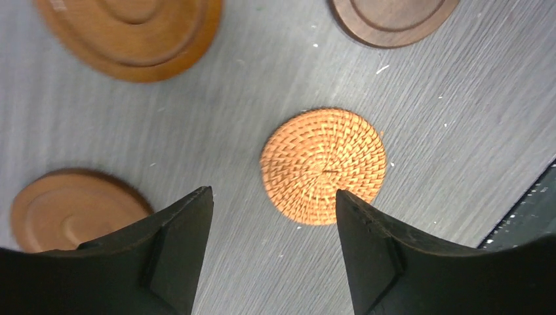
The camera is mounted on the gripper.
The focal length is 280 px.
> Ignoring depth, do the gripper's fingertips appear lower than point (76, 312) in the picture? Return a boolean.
false
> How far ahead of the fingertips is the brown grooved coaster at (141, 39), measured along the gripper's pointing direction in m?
0.085m
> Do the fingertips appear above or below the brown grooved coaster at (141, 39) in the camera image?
below
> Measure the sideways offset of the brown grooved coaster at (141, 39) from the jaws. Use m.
0.081m to the left
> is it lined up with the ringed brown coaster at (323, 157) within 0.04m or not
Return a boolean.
false
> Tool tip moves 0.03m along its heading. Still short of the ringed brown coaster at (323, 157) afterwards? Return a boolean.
true
